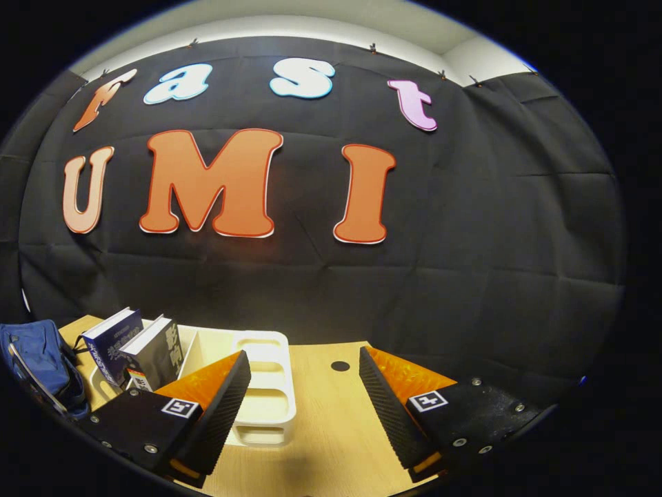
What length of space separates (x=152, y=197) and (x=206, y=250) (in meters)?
0.214

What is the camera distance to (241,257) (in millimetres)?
500

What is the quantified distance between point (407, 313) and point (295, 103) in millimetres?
785

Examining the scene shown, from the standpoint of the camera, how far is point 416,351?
0.703 metres

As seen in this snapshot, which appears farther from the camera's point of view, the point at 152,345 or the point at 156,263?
the point at 156,263

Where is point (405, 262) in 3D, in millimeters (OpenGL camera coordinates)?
(223, -46, -633)

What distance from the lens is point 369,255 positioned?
1.946 feet

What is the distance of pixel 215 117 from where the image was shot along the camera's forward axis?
416 millimetres

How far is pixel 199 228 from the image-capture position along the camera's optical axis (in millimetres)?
451

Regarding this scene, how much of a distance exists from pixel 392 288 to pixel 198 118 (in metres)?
0.777

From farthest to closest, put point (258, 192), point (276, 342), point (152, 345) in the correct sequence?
point (258, 192) > point (276, 342) > point (152, 345)

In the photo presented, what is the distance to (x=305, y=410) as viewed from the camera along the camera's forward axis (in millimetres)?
343

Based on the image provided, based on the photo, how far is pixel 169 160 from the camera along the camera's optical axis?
39.0 centimetres

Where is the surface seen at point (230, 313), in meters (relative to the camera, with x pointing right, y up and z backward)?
(-0.266, -0.202, -0.527)

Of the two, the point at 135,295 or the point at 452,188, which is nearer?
the point at 135,295

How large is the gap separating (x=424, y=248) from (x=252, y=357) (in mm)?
575

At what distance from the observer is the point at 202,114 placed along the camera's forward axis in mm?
404

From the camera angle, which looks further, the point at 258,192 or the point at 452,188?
the point at 452,188

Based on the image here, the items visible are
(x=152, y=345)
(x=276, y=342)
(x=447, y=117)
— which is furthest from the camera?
(x=447, y=117)

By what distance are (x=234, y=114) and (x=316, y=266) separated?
501 millimetres

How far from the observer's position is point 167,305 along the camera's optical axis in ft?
1.549

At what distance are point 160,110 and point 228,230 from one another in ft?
1.578

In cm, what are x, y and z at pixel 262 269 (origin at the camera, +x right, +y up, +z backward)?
(-16.8, -5.9, -52.1)
